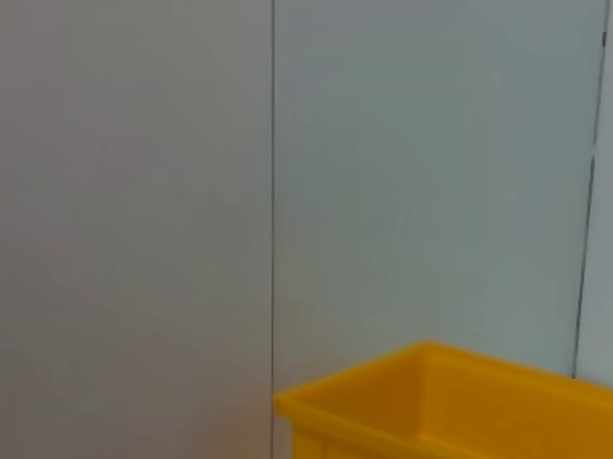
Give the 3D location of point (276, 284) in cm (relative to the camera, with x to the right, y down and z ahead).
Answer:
(-1.8, 3.4, 56.8)

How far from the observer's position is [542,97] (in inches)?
30.19

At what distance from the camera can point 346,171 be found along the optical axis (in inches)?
23.62

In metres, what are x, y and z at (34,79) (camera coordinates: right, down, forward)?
(-0.123, -0.068, 0.433)

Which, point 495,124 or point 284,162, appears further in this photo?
point 495,124

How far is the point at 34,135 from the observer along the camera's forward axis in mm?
437

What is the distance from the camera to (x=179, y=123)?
497 mm

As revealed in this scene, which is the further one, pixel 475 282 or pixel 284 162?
pixel 475 282

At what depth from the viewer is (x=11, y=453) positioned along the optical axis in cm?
44.9

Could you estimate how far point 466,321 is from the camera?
2.402 ft

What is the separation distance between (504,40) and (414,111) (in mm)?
120

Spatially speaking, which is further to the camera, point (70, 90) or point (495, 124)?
point (495, 124)

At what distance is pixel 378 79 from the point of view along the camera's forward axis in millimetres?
611

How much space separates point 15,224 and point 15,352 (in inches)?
2.40

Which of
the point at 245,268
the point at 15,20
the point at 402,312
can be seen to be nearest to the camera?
the point at 15,20

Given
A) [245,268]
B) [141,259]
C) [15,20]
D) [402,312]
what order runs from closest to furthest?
1. [15,20]
2. [141,259]
3. [245,268]
4. [402,312]

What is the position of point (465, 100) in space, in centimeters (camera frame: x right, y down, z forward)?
(11.7, -9.5, 68.6)

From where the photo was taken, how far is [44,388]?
45.8 cm

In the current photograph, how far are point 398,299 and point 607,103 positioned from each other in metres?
0.314

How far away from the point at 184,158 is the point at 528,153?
0.361m

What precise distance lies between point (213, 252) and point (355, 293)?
135mm

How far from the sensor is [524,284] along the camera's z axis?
2.598 ft

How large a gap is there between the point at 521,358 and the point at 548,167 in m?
0.170
